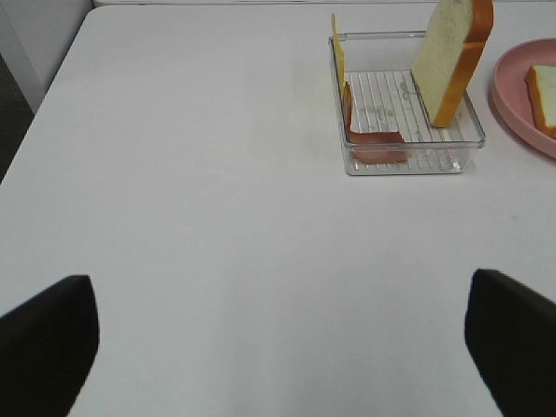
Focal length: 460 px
Point <531, 170> — depth? 470 mm
Tell me how far into the scene point <286, 297> sits, measured from the camera. 385 mm
Depth check: is point <398, 181> in front of point <125, 32> from the camera's point of view? Yes
